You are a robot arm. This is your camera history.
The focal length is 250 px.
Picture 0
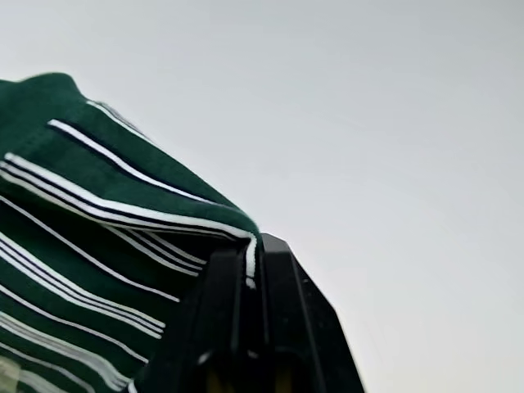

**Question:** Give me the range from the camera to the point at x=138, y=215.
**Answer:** Around 8.4 centimeters.

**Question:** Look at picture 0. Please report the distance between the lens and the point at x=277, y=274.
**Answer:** Around 6.6 centimeters.

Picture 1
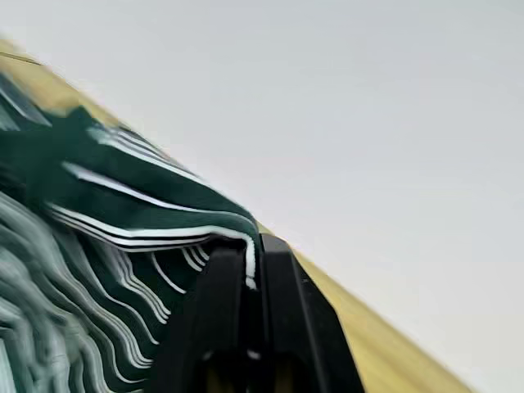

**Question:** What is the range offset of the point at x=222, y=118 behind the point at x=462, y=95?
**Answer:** Around 13.7 centimeters.

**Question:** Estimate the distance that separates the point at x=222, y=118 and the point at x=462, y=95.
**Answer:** Around 37.3 centimeters.

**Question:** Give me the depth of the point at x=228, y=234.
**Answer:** Around 8.5 centimeters.

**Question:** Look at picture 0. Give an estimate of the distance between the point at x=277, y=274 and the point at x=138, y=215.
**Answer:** Around 5.1 centimeters.

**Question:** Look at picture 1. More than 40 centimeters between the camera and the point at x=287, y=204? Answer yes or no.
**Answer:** Yes.

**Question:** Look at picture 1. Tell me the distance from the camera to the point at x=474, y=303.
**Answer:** Around 40.1 centimeters.

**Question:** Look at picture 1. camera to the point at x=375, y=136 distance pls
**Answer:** Around 38.5 centimeters.

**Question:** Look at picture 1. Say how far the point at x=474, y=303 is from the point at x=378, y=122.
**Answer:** Around 33.2 centimeters.

